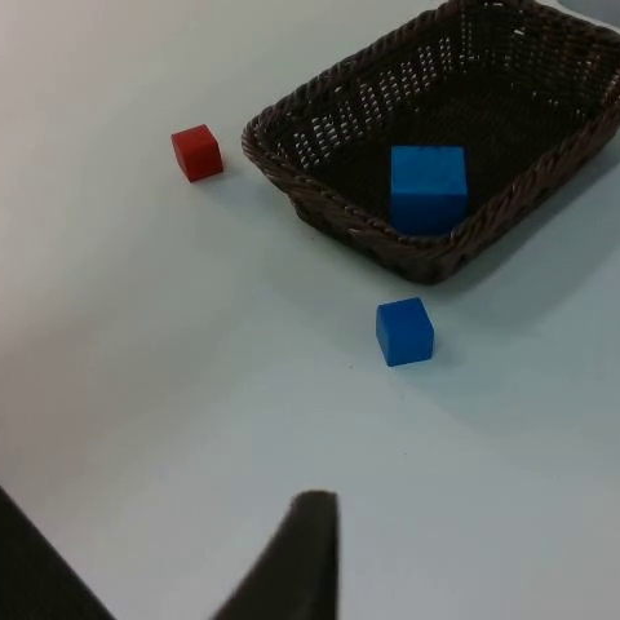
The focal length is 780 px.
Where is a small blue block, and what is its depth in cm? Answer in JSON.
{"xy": [402, 322], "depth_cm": 48.4}
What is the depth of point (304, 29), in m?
0.789
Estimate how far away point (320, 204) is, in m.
0.512
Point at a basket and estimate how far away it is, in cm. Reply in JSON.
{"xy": [519, 83], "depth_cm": 67.9}
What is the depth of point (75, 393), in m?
0.490
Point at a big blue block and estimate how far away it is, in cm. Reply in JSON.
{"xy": [428, 180], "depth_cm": 51.6}
